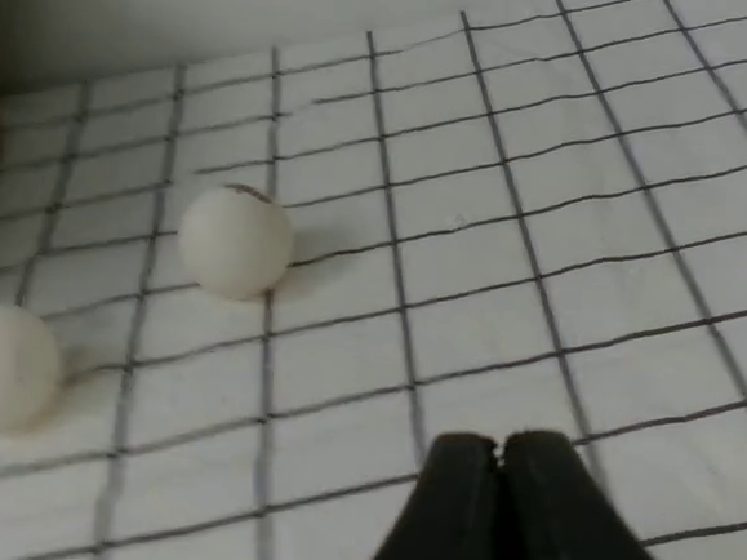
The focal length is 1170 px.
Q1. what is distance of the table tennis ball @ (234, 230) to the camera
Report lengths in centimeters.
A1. 41.0cm

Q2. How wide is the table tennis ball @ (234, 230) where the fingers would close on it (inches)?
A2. 1.6in

